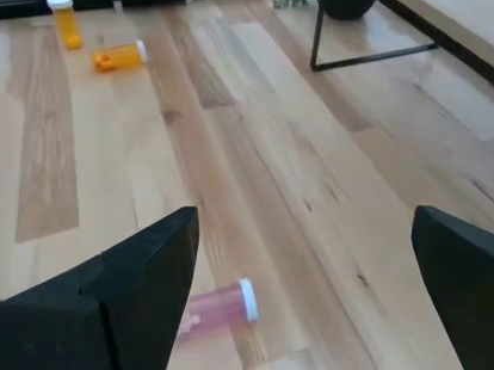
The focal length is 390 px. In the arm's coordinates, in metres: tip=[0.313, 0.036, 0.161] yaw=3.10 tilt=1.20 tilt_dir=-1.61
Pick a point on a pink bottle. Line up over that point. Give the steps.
Pink bottle: at (224, 308)
Going straight down, the gripper lands: below the picture
Gap right in the picture ≈ -0.042 m
Gap up in the picture ≈ 0.055 m
Picture right, in the arm's axes = (cos(yaw), sin(yaw)) = (cos(3.10), sin(3.10)) = (-0.999, 0.042)
Picture up, in the arm's axes = (-sin(yaw), cos(yaw)) = (-0.042, -0.999)
Move = gap right * picture right + gap up * picture up = -0.042 * (-0.999, 0.042) + 0.055 * (-0.042, -0.999) = (0.040, -0.057) m
Target = tip + move = (0.313, 0.036) + (0.040, -0.057) = (0.353, -0.021) m
Length of the move = sqrt(0.040^2 + (-0.057)^2) = 0.070 m
Lined up to begin with (within 0.02 m)? 0.070 >= 0.02, so no
